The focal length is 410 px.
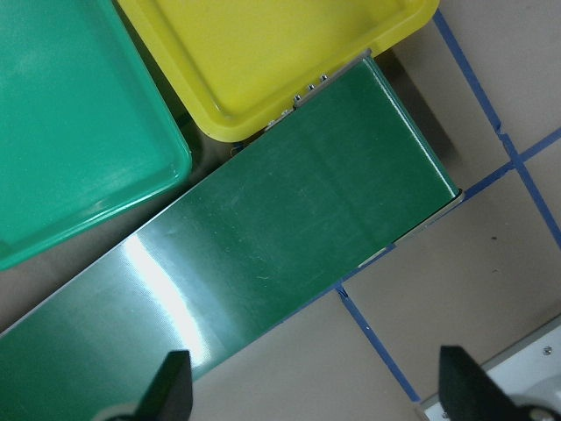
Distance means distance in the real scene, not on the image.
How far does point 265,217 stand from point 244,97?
131 millimetres

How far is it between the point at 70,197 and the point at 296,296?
257mm

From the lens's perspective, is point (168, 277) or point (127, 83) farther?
point (127, 83)

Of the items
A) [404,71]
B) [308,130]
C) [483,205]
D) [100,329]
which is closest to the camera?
[308,130]

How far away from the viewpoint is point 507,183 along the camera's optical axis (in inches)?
17.44

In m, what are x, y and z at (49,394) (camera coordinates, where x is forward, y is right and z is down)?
(0.391, -0.224, 0.177)

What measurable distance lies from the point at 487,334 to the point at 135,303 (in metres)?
0.395

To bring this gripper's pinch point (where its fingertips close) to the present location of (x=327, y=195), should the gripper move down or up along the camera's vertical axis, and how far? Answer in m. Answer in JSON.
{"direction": "up", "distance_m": 0.072}

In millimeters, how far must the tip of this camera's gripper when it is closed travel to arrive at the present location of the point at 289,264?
218

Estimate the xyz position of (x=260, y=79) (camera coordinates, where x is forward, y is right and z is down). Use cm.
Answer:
(41.1, -2.2, -13.2)

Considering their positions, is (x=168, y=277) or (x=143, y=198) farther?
(x=143, y=198)

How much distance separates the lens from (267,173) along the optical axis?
0.362 meters

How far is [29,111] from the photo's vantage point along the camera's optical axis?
407mm

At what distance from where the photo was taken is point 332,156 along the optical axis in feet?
1.185

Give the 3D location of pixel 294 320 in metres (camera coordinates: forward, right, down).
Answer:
(0.465, 0.014, 0.125)

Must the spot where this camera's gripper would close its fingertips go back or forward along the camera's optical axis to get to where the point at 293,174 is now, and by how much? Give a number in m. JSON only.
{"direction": "forward", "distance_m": 0.203}

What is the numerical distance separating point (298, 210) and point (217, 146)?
0.392 ft

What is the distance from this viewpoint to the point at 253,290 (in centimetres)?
38.2

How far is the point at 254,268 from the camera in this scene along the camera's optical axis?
14.87 inches

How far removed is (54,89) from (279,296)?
301mm

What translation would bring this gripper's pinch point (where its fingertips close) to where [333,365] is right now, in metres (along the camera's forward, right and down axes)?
(0.318, 0.048, 0.124)

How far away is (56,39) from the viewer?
15.48 inches

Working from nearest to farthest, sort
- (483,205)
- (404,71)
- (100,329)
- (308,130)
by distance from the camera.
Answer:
(308,130) < (100,329) < (404,71) < (483,205)

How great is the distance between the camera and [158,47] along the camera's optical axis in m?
0.374

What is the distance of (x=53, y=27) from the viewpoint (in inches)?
15.39

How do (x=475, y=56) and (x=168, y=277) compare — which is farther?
(x=475, y=56)

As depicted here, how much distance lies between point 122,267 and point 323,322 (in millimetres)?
228
